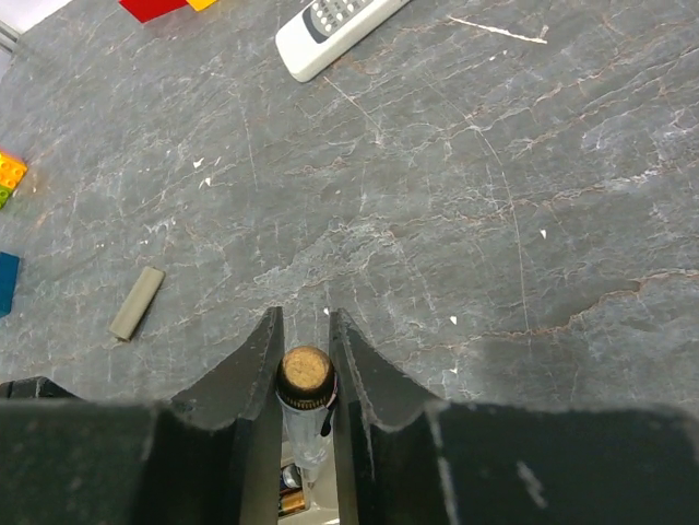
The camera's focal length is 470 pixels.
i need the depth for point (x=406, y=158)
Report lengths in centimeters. I'd say 27.7 centimeters.
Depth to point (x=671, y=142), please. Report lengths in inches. It's roughly 8.4 inches from the lens.
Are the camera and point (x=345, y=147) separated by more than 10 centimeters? Yes.
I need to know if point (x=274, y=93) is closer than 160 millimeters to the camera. No.
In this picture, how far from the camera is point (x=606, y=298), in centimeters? 20.5 centimeters, roughly.
